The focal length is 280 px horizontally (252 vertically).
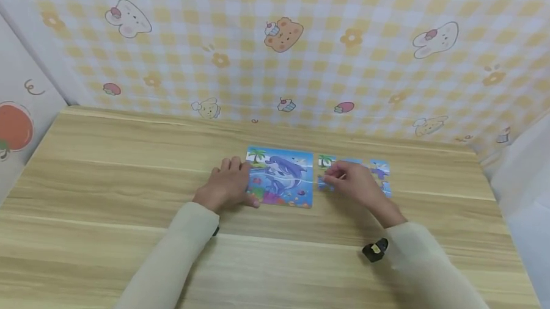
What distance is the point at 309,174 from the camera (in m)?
0.620

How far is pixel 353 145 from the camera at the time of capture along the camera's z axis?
2.275 ft

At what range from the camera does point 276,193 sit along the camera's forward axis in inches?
22.96

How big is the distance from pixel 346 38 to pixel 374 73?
0.096m

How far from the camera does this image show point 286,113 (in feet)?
2.174

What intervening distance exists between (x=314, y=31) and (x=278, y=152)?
0.913 ft

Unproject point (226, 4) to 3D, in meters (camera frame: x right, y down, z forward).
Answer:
(-0.075, -0.254, 0.441)

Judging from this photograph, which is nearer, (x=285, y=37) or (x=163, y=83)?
(x=285, y=37)

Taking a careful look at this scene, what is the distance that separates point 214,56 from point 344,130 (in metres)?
0.352

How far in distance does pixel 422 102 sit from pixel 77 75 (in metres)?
0.725

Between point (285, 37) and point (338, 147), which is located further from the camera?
point (338, 147)

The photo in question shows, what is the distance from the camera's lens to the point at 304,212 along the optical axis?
1.862ft

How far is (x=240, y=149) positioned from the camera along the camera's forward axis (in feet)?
2.100

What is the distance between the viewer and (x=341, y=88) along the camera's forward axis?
23.26 inches

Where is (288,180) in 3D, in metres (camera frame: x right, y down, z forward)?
(0.028, 0.061, 0.605)

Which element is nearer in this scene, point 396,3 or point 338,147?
point 396,3

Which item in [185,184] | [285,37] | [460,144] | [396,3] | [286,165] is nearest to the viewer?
[396,3]

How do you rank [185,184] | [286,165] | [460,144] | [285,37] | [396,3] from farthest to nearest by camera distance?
[460,144] > [286,165] > [185,184] > [285,37] > [396,3]

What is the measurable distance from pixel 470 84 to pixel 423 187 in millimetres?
243

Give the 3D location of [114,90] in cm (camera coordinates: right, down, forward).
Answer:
(-35.1, -15.7, 60.4)

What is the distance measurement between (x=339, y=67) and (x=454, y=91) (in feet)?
0.780

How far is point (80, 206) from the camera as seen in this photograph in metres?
0.507

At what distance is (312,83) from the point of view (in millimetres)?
589
